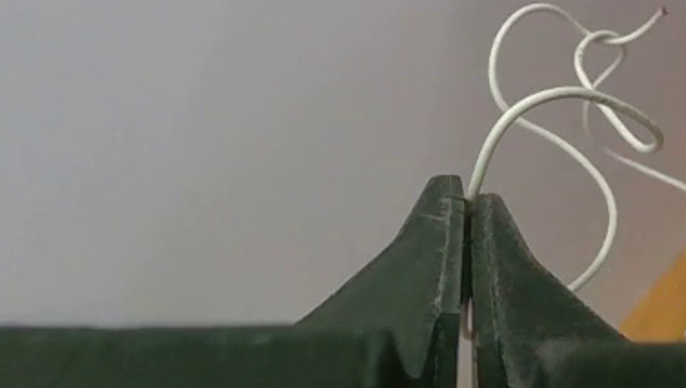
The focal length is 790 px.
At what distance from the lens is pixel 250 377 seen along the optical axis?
0.117 feet

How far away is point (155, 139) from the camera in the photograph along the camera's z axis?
0.61m

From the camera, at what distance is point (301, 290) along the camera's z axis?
27.29 inches

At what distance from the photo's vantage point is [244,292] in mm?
676

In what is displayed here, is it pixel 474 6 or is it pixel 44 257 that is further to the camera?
pixel 474 6

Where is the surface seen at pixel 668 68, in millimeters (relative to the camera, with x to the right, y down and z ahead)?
(334, -127, 760)

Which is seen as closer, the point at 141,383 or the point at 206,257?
the point at 141,383

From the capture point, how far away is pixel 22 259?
2.000 feet

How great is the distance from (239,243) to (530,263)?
1.866 feet

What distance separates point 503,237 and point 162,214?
543 millimetres

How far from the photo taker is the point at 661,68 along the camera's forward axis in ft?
2.48

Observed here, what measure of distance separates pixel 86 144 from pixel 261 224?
5.78 inches

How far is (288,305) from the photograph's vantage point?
2.274 feet

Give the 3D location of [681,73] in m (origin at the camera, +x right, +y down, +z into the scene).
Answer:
(0.351, -0.123, 0.766)

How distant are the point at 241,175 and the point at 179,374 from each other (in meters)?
0.61

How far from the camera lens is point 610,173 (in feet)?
2.53

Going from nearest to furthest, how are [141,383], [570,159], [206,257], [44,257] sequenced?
[141,383], [44,257], [206,257], [570,159]

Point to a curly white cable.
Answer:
(574,93)
